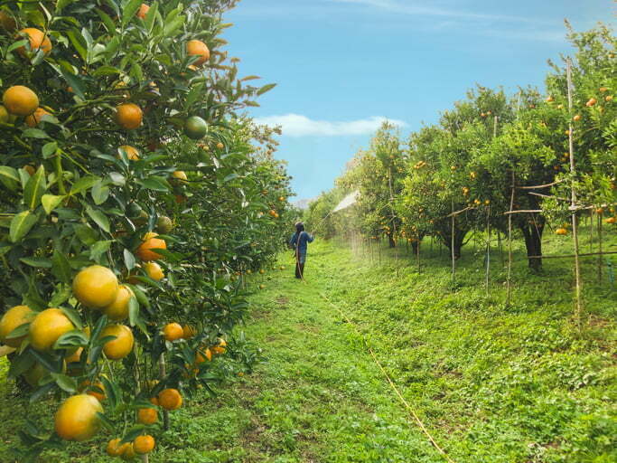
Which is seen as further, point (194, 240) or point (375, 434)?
point (375, 434)

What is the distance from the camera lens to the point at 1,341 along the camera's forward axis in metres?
0.97

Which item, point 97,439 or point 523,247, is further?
point 523,247

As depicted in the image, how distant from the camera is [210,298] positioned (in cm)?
205

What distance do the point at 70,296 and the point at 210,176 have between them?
3.09 ft

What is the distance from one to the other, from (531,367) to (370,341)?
7.03ft

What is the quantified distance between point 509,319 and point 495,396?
5.83ft

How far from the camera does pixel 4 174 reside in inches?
39.4

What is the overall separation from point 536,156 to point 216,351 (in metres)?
4.96

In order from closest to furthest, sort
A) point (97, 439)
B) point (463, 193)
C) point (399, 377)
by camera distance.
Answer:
point (97, 439) → point (399, 377) → point (463, 193)

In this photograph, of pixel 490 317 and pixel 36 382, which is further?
pixel 490 317

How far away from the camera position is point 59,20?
4.48ft

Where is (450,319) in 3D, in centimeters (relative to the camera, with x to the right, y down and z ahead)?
(215, 134, 606)

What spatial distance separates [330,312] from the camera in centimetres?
757

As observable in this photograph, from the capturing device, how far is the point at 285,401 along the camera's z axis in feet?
12.5

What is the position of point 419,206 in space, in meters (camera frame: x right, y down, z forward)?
(2.44, -0.55, 8.78)

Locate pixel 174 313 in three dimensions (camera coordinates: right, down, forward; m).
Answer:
(-0.64, 0.39, 1.91)

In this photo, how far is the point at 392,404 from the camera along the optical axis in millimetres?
3947

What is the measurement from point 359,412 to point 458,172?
4760mm

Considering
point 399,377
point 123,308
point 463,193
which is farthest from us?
point 463,193

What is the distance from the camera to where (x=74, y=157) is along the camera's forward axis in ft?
4.36

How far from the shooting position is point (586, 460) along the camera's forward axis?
275 cm

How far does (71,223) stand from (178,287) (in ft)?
2.75
